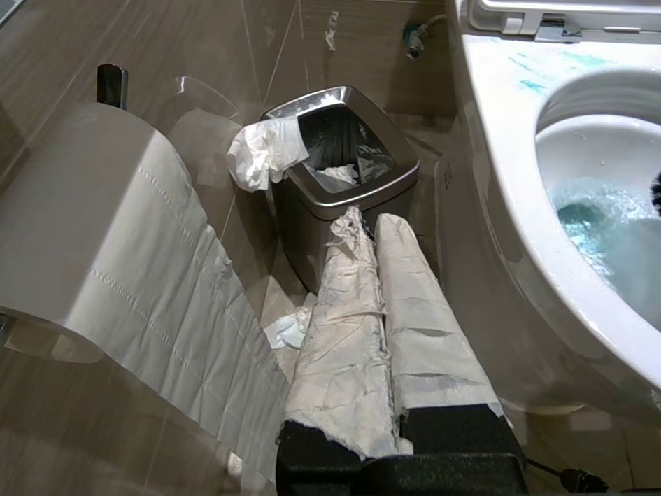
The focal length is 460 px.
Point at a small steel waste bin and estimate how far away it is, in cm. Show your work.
Pixel: (354, 140)
Edges: (276, 214), (389, 121)
Size in the image = sqrt((389 - 276)^2 + (214 - 121)^2) = 146 px
Physical size: about 21.6 cm
Depth = focal length * physical size / size in the image = 460 * 21.6 / 146 = 68.1 cm
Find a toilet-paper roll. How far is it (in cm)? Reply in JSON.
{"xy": [93, 259], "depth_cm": 18.3}
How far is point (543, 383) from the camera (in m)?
0.543
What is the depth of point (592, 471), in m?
0.661
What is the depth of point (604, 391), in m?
0.414
